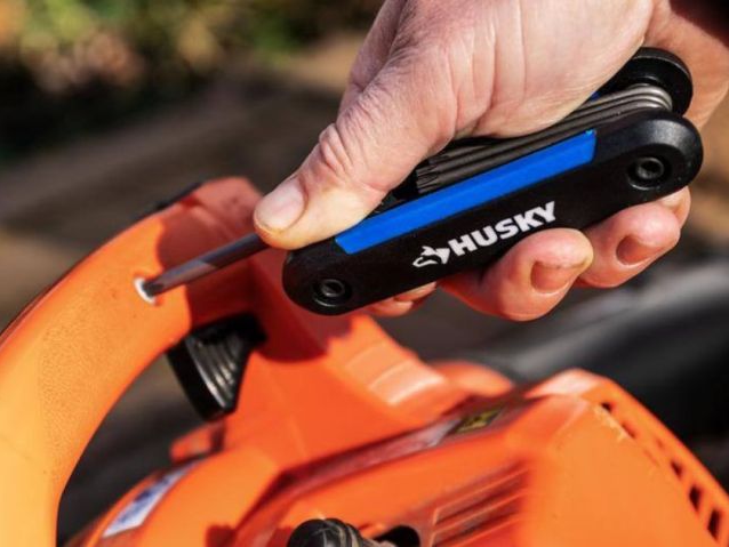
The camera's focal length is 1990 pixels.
Tell me if the black tool handle seen at [502, 220] is nearer to the camera than 74 cm. Yes or no?
yes
How far does the white label sticker seen at [144, 503] lie from the point of view of this shot?
~57.0 cm
The black tool handle seen at [502, 220] and the blue label seen at [471, 193]: distance?
~1.1 cm
